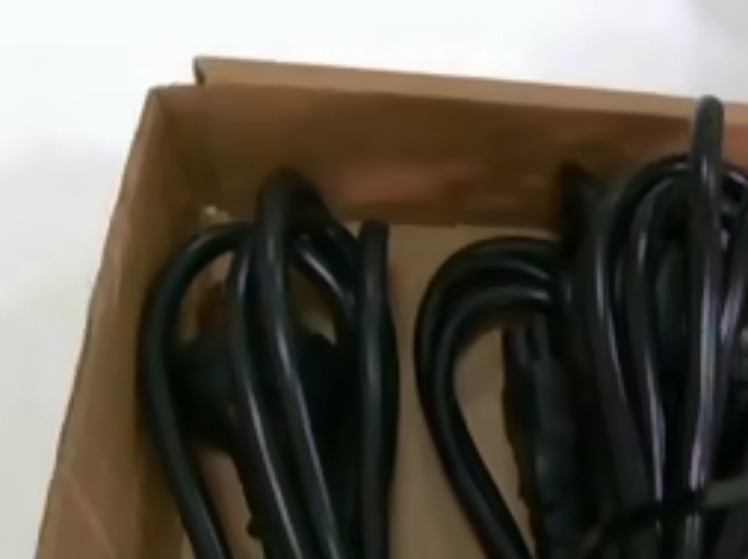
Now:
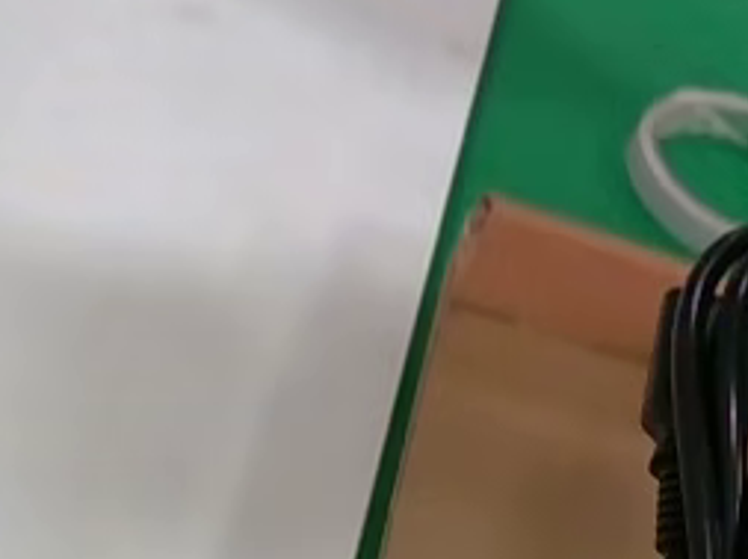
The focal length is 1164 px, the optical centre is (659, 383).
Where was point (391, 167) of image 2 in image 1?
out of view
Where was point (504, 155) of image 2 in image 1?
out of view
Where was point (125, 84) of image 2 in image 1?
out of view
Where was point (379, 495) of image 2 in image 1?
out of view
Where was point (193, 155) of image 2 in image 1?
out of view
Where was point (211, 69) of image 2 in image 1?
out of view
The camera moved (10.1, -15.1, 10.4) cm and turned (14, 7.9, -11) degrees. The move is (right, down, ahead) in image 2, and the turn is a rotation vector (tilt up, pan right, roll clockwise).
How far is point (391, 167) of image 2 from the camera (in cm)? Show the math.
Match in image 1: out of view, so can't triangulate
Depth ≈ 43.1 cm
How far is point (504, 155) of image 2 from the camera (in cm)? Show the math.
Match in image 1: out of view, so can't triangulate
Depth ≈ 46.2 cm
